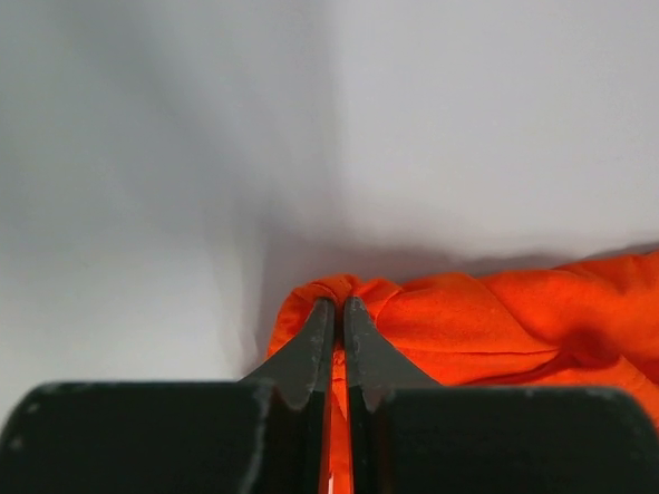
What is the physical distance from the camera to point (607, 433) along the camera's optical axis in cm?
3.1

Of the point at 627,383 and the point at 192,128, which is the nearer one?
the point at 192,128

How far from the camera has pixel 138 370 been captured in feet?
0.60

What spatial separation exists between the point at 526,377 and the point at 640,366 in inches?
2.56

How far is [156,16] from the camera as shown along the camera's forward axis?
0.13 m

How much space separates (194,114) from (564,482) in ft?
0.46

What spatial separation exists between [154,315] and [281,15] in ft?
0.39

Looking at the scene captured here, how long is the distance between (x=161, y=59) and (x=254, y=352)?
11.9 centimetres

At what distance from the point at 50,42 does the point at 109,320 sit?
3.83 inches

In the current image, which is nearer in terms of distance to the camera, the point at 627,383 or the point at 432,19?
the point at 432,19

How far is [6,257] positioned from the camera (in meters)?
0.15

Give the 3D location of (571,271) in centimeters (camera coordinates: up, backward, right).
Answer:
(-1.1, -19.5, 11.1)

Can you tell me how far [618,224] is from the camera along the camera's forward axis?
7.64 inches

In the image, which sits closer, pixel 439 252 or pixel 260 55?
pixel 260 55

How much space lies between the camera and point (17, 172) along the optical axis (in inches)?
5.55

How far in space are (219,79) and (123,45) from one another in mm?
28

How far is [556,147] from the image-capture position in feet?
0.56

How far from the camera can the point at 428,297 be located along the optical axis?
175 millimetres

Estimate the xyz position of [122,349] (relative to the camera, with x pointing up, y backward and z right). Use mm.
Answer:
(-41, -177, -84)

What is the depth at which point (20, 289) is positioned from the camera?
159mm

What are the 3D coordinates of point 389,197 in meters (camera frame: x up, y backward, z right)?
(0.019, -0.168, 0.023)
